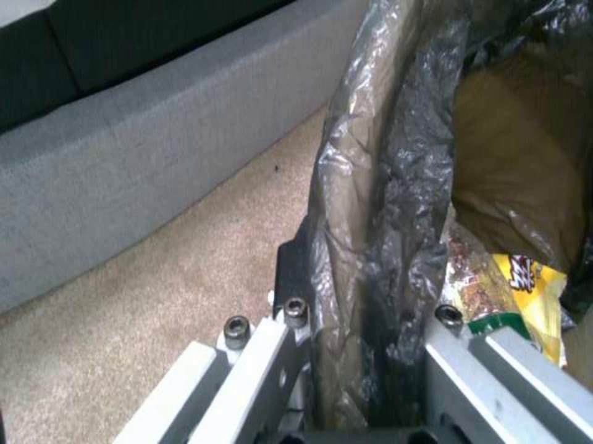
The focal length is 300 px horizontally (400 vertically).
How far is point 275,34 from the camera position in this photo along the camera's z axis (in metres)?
0.428

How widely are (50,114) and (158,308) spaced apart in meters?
0.216

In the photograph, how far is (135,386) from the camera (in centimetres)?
37.5

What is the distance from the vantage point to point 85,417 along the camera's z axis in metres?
0.354

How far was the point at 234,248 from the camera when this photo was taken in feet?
1.560

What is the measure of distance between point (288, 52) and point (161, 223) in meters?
0.276

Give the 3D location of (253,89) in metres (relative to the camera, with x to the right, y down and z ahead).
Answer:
(-0.062, -0.151, 0.442)

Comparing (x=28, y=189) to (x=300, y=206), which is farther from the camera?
(x=300, y=206)

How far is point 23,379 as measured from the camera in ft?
1.183

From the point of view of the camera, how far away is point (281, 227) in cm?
50.3

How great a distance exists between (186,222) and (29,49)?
9.84 inches

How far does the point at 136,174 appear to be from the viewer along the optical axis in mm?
386

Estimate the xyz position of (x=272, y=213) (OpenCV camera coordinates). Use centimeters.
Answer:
(-3.8, -1.6, 51.1)

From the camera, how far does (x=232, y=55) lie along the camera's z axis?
399mm

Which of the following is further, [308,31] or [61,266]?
[308,31]

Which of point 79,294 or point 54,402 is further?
point 79,294

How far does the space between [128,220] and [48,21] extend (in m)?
0.201

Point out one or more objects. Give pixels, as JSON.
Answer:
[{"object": "crinkled dark bag liner", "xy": [383, 204]}]
